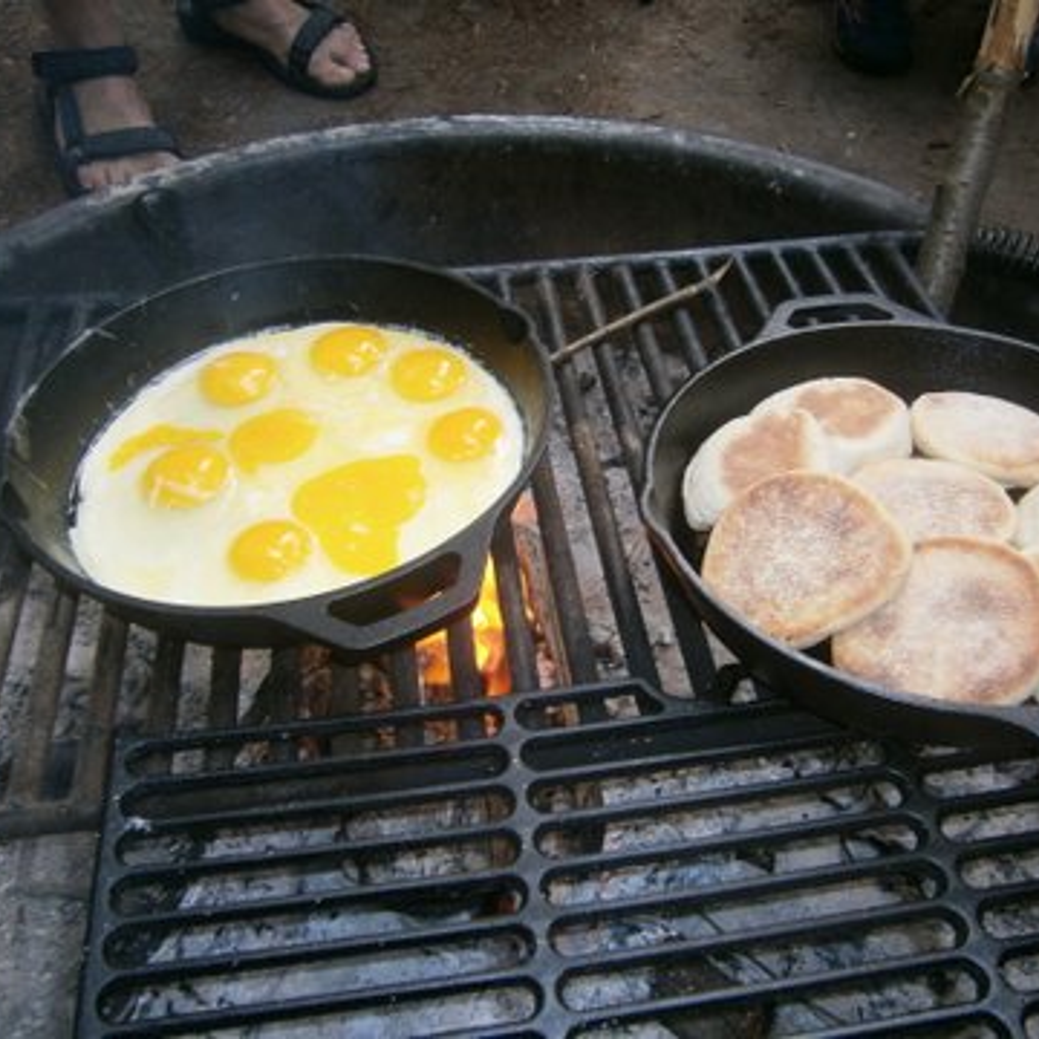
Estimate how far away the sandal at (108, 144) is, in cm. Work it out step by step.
Edges: (32, 55), (178, 152)
True size ~ 17.7 cm
Apparent size = sqrt((178 - 32)**2 + (152 - 55)**2) = 175 px
Focal length ~ 1040 px
Distance from the camera = focal length * true size / apparent size = 1040 * 17.7 / 175 = 105.2 cm
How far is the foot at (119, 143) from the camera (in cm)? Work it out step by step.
Edges: (32, 54), (178, 152)
True size ~ 17.7 cm
Apparent size = sqrt((178 - 32)**2 + (152 - 54)**2) = 176 px
Distance from the camera = focal length * true size / apparent size = 1040 * 17.7 / 176 = 104.6 cm
